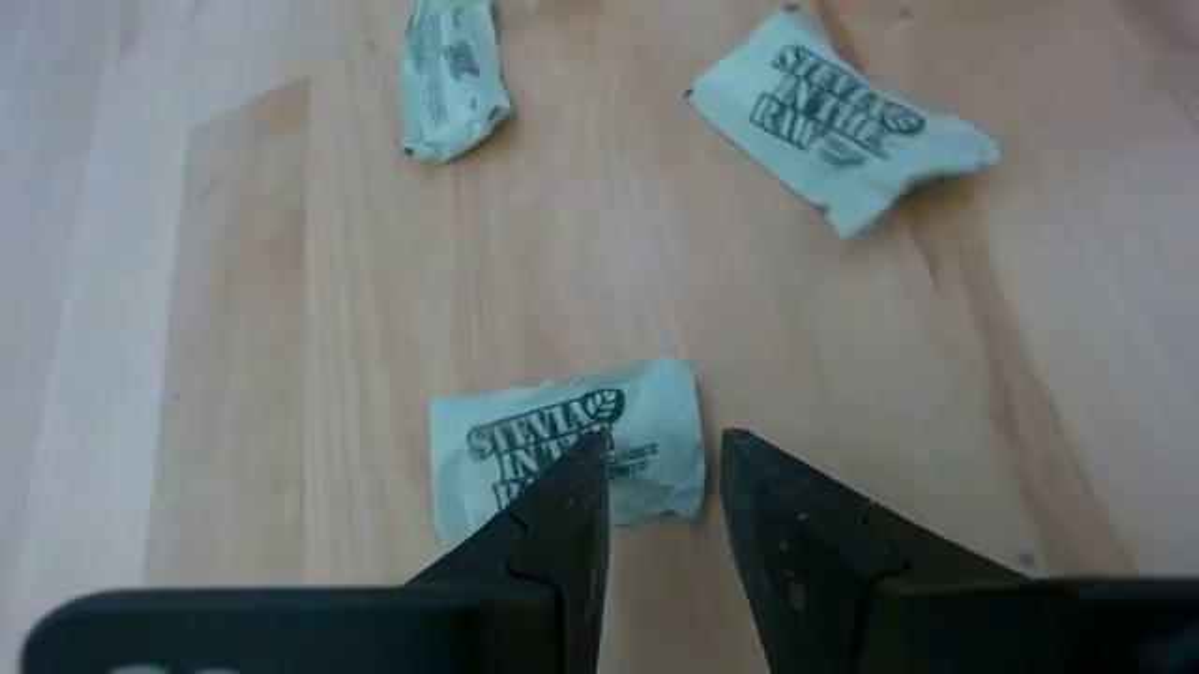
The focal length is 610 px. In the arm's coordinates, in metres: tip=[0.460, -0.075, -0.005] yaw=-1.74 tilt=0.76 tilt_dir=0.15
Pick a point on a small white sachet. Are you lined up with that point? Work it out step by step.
Small white sachet: pixel (501, 431)
Spot straight below the gripper: (663, 451)
Error right in the picture ≈ -0.035 m
Error up in the picture ≈ 0.006 m
Picture right, in the arm's axes = (cos(yaw), sin(yaw)) = (cos(-1.74), sin(-1.74)) = (-0.168, -0.986)
Picture up, in the arm's axes = (-sin(yaw), cos(yaw)) = (0.986, -0.168)
Move = error right × picture right + error up × picture up = -0.035 × (-0.168, -0.986) + 0.006 × (0.986, -0.168) = (0.012, 0.034) m
Target = tip + move = (0.460, -0.075) + (0.012, 0.034) = (0.472, -0.041) m
Length of the move = √(0.012² + 0.034²) = 0.036 m
Lined up (within 0.02 m)? 0.036 ≥ 0.02, so no
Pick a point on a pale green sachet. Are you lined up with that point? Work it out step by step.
Pale green sachet: pixel (456, 103)
Spot straight below the gripper: (663, 451)
Error right in the picture ≈ -0.049 m
Error up in the picture ≈ 0.090 m
Picture right, in the arm's axes = (cos(yaw), sin(yaw)) = (cos(-1.74), sin(-1.74)) = (-0.168, -0.986)
Picture up, in the arm's axes = (-sin(yaw), cos(yaw)) = (0.986, -0.168)
Move = error right × picture right + error up × picture up = -0.049 × (-0.168, -0.986) + 0.090 × (0.986, -0.168) = (0.097, 0.033) m
Target = tip + move = (0.460, -0.075) + (0.097, 0.033) = (0.557, -0.042) m
Length of the move = √(0.097² + 0.033²) = 0.102 m
Lined up (within 0.02 m)? 0.102 ≥ 0.02, so no
